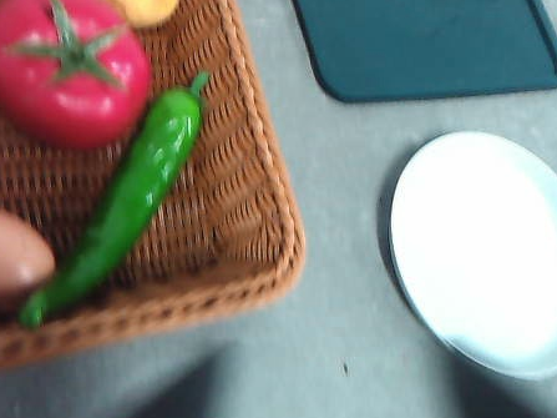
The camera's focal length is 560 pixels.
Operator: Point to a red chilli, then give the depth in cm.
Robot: No red chilli in view, so I can't say.
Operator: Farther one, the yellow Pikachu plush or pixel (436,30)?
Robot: I can't answer that: there isn't a yellow Pikachu plush in the photo.
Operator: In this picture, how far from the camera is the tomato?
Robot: 29.1 cm.
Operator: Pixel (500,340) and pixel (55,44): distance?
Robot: 33.5 cm.
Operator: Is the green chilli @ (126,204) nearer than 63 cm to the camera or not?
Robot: Yes.
